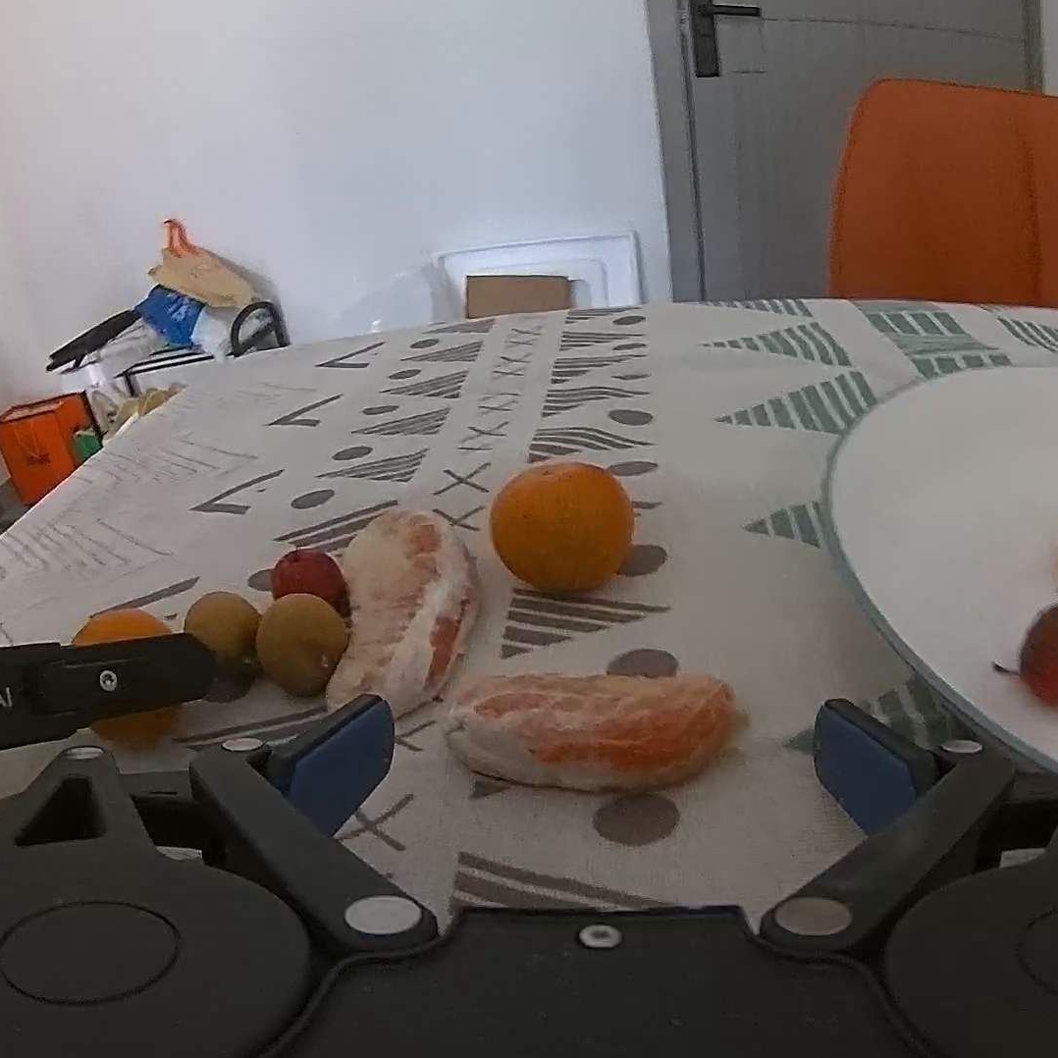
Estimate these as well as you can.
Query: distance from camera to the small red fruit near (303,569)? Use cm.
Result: 21.2 cm
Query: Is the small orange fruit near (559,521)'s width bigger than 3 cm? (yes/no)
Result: Yes
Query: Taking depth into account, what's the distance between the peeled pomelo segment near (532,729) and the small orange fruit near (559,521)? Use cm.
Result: 6.9 cm
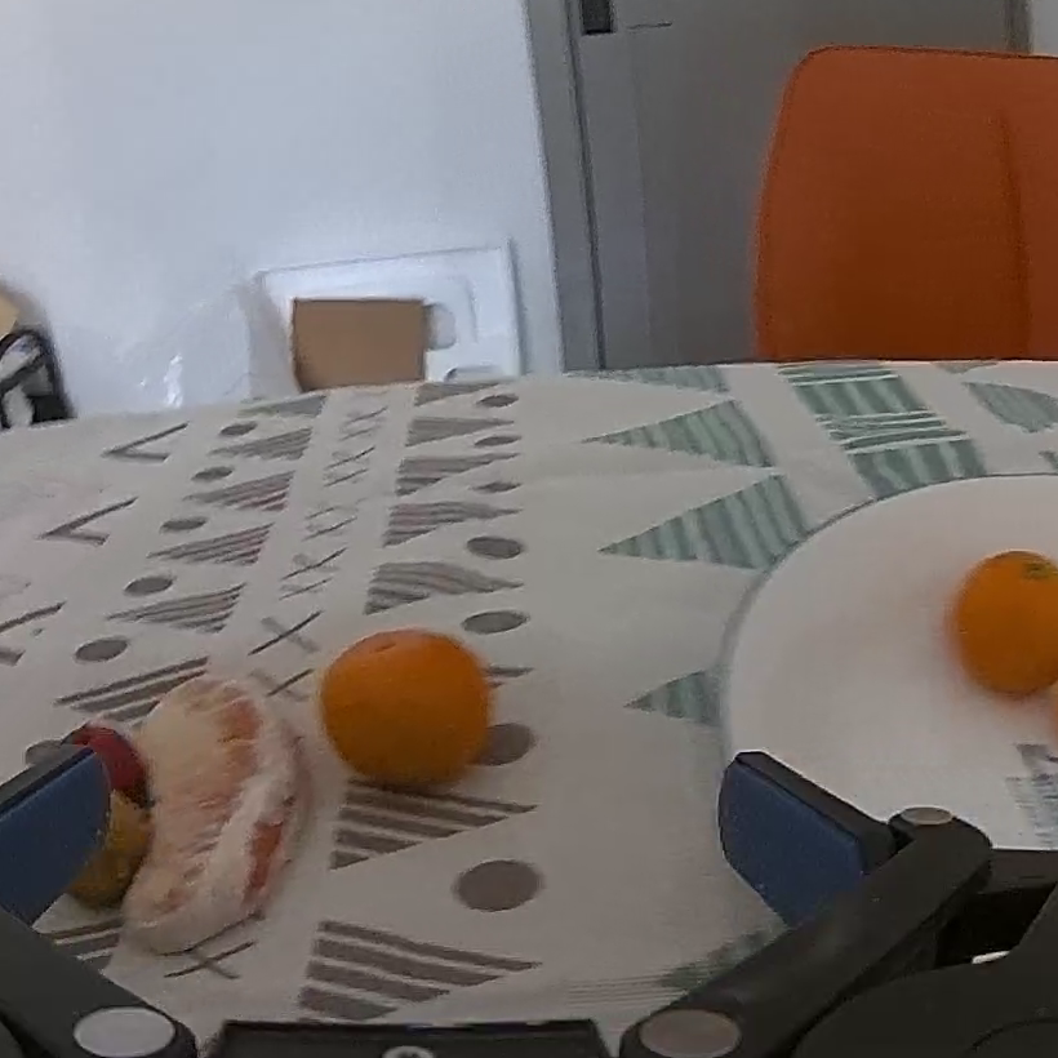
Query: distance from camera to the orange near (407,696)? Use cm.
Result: 22.4 cm
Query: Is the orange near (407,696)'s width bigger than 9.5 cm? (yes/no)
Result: No
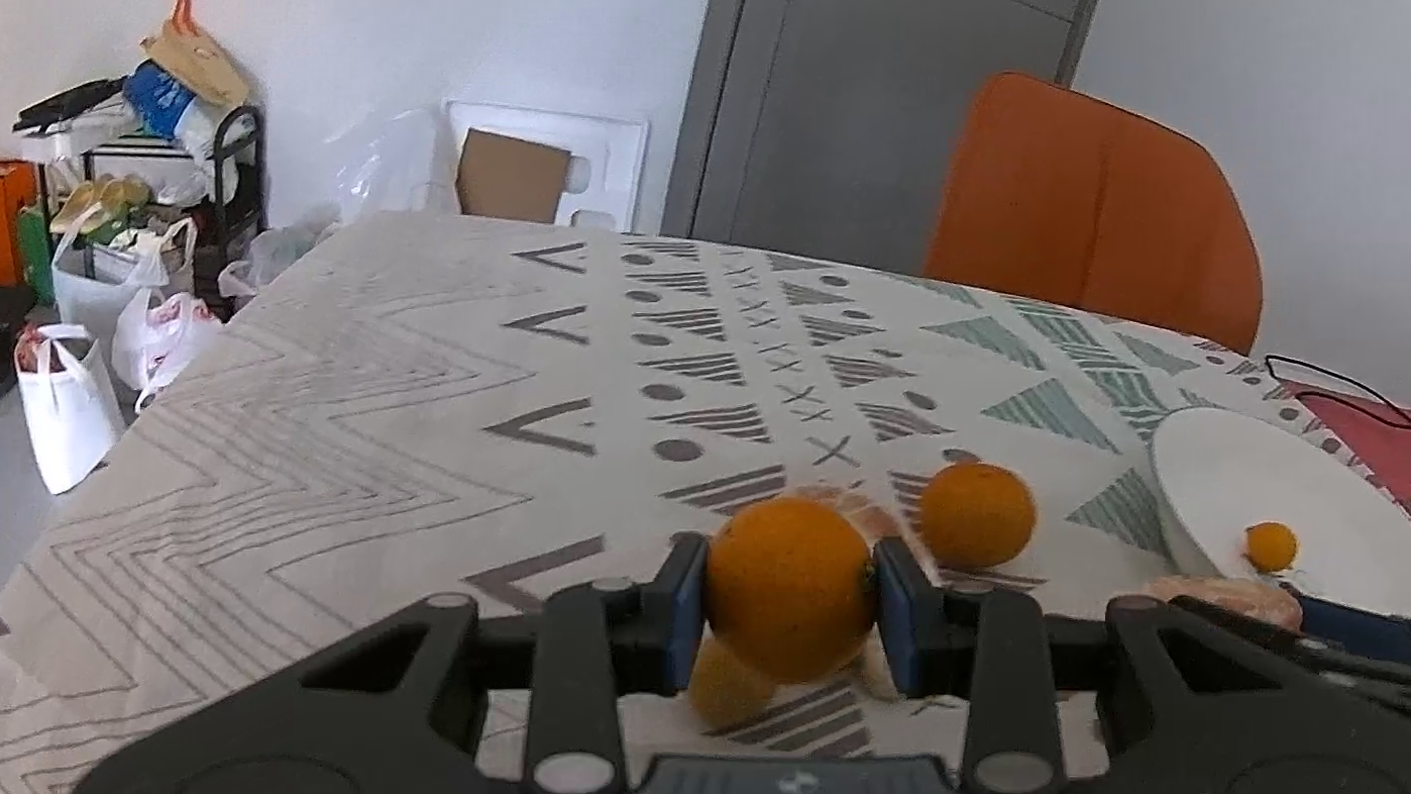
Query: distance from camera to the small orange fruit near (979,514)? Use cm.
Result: 25.8 cm
